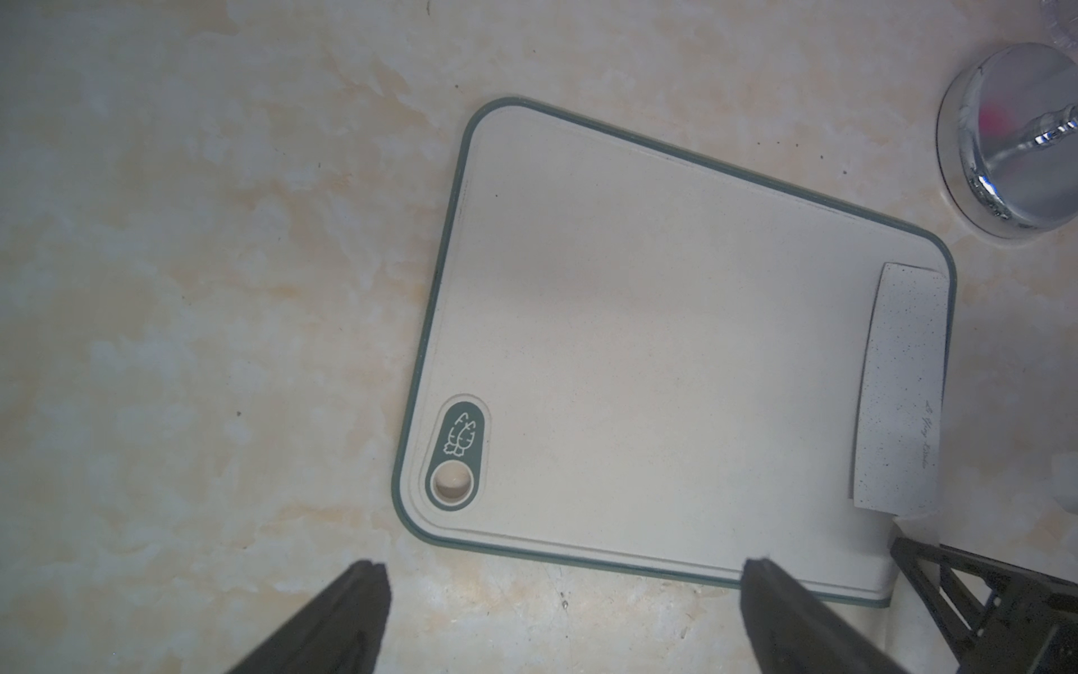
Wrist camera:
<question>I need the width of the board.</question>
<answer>284 mm</answer>
